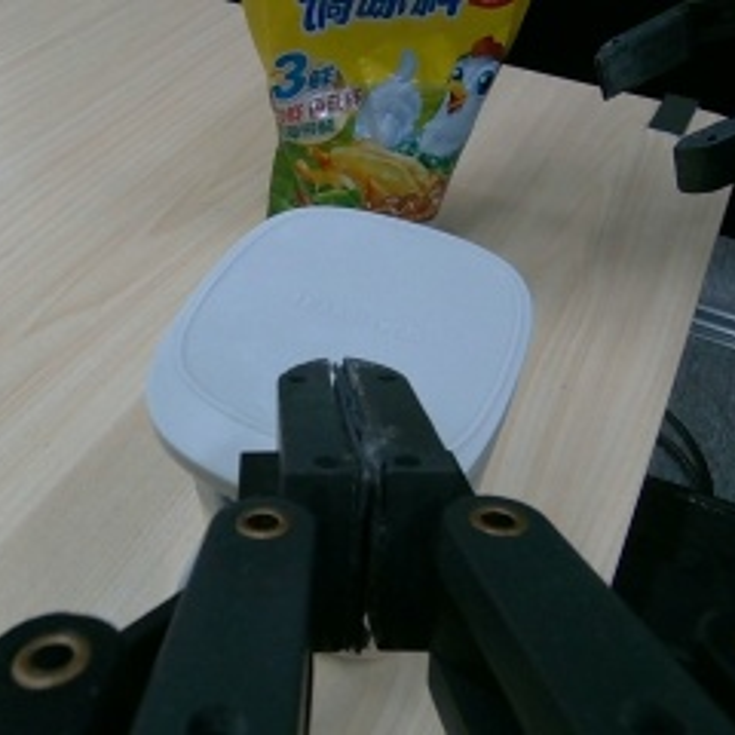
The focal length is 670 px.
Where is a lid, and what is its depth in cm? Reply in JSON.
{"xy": [341, 283], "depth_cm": 15.9}
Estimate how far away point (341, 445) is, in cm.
8.6
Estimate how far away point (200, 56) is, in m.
0.50
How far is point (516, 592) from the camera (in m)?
0.06
